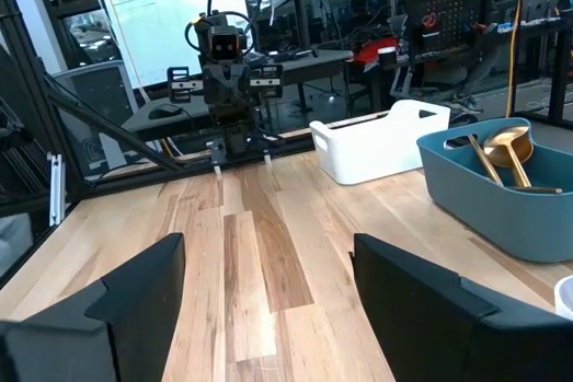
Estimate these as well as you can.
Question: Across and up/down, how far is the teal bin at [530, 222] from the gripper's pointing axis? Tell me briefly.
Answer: Go 0.237 m right and 0.080 m down.

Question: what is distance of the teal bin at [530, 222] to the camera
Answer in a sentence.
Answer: Seen from the camera, the teal bin lies at a depth of 0.300 m.

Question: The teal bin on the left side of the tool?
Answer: Nope.

